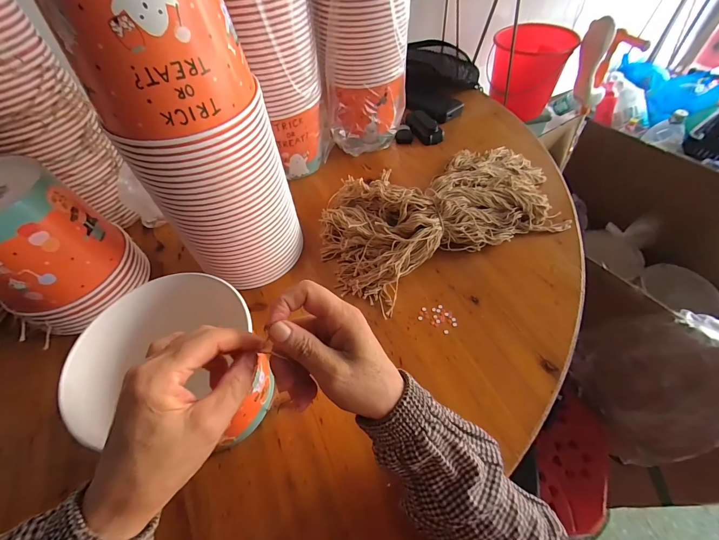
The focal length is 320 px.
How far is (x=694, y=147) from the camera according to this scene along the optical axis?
1.39m

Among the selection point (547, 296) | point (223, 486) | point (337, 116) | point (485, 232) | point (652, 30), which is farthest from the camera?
point (652, 30)

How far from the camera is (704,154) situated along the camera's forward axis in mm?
1362

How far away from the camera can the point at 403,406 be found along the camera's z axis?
23.5 centimetres

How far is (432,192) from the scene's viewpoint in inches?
19.94

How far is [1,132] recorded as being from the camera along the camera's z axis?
0.42 meters

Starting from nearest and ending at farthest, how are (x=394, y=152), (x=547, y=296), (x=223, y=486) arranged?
(x=223, y=486) → (x=547, y=296) → (x=394, y=152)

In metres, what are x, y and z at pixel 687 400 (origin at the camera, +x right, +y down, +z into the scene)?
(0.496, 0.198, 0.490)

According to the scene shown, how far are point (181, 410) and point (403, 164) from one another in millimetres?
592

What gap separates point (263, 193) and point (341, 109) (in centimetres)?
26.7

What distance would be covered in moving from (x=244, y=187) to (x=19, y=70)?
1.015 feet

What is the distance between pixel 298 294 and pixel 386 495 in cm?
24.0

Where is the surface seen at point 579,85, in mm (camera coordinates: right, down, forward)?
(877, -735, 1292)

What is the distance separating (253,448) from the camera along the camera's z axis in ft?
1.18

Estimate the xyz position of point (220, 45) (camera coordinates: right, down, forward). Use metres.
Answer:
(-0.122, -0.197, 0.285)

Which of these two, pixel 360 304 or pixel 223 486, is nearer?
pixel 223 486

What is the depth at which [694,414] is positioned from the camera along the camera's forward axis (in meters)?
0.49

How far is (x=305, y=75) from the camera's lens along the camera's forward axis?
1.634 ft

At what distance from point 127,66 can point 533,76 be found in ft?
4.98

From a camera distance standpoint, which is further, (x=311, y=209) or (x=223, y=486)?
(x=311, y=209)

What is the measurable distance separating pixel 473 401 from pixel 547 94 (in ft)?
4.78

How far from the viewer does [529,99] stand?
1.38 metres

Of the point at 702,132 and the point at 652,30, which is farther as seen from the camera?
the point at 652,30
